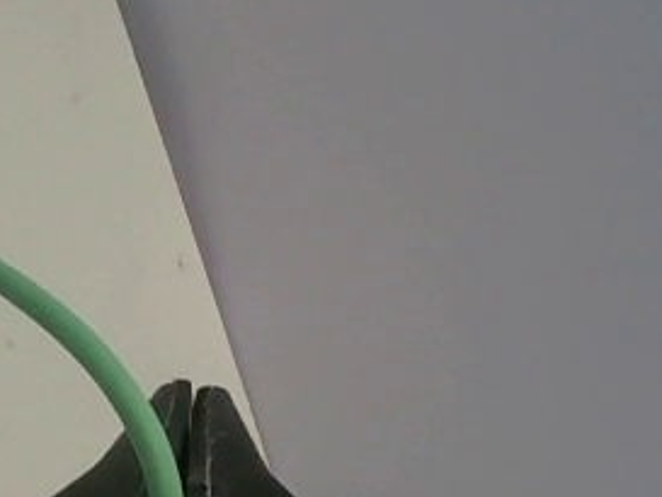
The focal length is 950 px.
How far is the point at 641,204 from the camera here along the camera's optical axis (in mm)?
526

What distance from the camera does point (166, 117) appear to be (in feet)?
2.158

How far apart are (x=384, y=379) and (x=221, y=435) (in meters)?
0.527

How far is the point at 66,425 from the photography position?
54.1 cm

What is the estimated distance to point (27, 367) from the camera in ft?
1.720

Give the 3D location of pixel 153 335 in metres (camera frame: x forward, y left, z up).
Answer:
(0.612, 0.116, -0.057)

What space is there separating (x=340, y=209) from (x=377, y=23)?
4.68 inches

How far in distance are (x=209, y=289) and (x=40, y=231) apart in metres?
0.153

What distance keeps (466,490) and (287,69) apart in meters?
0.298

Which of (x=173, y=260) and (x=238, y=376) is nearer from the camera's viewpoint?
(x=173, y=260)

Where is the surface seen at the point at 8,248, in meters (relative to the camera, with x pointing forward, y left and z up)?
(0.526, 0.184, 0.000)

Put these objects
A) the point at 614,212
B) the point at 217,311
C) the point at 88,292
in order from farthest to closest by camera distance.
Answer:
the point at 217,311 > the point at 88,292 > the point at 614,212

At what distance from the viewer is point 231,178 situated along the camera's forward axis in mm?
646

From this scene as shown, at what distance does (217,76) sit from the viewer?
63.0 cm

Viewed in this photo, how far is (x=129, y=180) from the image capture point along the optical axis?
2.018 ft

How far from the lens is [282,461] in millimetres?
700

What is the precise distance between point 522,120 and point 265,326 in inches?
9.24

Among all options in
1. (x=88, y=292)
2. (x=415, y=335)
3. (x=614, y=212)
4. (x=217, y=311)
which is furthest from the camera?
(x=217, y=311)

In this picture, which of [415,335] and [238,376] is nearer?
[415,335]

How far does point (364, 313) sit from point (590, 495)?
0.178 meters

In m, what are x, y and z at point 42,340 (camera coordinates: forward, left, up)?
(0.535, 0.167, -0.053)

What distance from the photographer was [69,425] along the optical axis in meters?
0.543

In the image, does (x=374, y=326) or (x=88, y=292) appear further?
(x=374, y=326)
